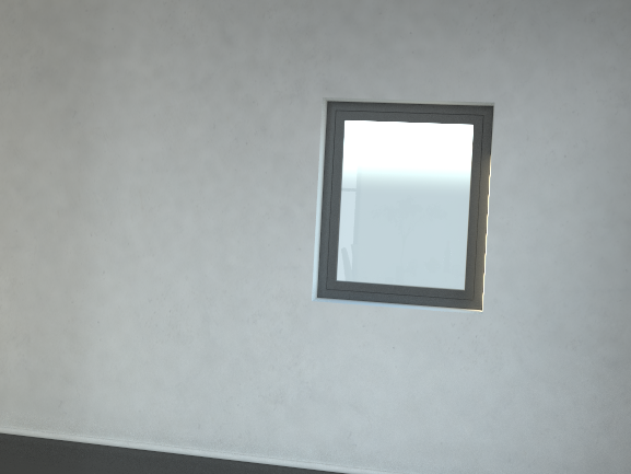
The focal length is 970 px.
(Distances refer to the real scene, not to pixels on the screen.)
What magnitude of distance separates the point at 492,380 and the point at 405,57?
175 centimetres

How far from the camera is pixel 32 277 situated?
551 cm

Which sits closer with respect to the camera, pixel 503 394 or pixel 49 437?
pixel 503 394

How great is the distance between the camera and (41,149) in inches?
216

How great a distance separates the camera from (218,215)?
17.5ft

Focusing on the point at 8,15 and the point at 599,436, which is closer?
the point at 599,436

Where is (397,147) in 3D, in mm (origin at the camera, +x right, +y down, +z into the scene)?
(449, -496, 5393)

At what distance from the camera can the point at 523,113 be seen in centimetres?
508

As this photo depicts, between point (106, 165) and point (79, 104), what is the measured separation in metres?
0.39

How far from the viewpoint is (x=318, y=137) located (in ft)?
17.2

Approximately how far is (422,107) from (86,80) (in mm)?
1894

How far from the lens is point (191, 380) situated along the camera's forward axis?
5394mm

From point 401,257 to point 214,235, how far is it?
1039 millimetres

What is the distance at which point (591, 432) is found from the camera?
5092 mm

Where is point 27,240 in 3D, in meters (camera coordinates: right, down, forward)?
(-1.66, 0.02, 5.51)

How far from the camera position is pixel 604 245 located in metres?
5.04

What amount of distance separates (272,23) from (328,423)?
2.18 meters

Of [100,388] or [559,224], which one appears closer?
[559,224]

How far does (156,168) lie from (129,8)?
3.01ft

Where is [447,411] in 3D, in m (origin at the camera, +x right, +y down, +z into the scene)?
(0.69, 0.91, 5.19)

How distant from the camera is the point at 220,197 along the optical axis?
17.5ft
